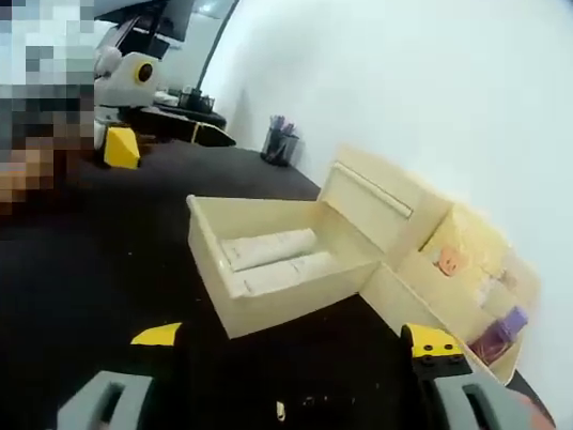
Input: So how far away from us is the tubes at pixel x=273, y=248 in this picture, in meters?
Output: I'd say 0.248m.
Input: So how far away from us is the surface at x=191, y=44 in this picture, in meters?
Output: I'd say 1.679m.
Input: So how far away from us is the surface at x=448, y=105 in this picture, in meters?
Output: I'd say 0.318m.
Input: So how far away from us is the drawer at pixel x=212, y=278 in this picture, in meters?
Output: I'd say 0.169m.
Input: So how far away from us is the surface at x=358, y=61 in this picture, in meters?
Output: I'd say 0.491m.
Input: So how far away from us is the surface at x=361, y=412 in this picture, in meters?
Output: I'd say 0.117m.
